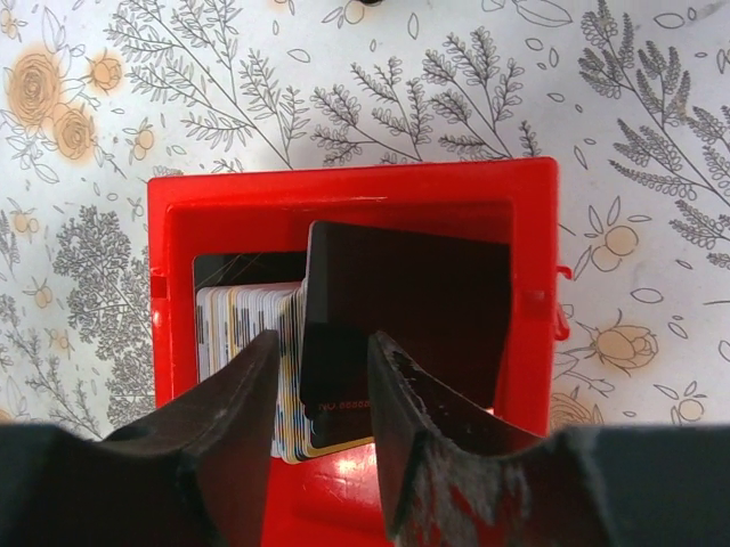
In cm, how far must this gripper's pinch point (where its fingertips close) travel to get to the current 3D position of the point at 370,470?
9.7

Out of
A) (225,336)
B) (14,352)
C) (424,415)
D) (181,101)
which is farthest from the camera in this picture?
(14,352)

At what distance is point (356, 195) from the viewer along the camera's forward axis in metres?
0.135

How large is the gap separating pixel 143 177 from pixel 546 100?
0.191 meters

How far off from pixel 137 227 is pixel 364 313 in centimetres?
16.7

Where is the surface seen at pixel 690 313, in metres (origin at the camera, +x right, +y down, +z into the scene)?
(0.112, 0.014, 0.178)

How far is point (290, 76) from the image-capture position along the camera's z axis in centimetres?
21.7

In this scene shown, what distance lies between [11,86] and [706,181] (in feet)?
1.130

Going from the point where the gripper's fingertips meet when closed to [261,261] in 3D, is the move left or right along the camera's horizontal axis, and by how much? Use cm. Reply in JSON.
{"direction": "left", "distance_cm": 2.1}

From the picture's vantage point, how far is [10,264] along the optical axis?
0.928ft

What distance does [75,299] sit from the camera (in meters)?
0.268

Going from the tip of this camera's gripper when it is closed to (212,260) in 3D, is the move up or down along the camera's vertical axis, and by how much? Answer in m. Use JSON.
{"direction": "up", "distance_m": 0.024}

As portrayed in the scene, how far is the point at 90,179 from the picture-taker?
258mm

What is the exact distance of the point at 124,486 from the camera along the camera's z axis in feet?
0.133

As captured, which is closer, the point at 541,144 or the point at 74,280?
the point at 541,144

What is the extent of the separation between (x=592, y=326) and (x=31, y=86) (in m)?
0.313

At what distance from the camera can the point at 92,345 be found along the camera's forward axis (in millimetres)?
266

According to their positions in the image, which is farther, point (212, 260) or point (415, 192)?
point (212, 260)

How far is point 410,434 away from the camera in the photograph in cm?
7.6

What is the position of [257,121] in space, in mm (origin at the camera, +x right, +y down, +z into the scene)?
(-50, -70, 224)

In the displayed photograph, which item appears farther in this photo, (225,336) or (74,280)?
(74,280)

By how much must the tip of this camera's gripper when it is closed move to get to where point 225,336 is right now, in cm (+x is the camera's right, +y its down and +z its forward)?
(-3.1, 0.0, 0.3)

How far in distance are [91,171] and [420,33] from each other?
0.185 meters

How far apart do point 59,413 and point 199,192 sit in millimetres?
216

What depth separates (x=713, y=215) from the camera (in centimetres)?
17.4

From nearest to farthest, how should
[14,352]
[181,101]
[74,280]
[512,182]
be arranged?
[512,182], [181,101], [74,280], [14,352]

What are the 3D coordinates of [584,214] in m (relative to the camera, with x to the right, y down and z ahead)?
(0.079, -0.021, 0.186)
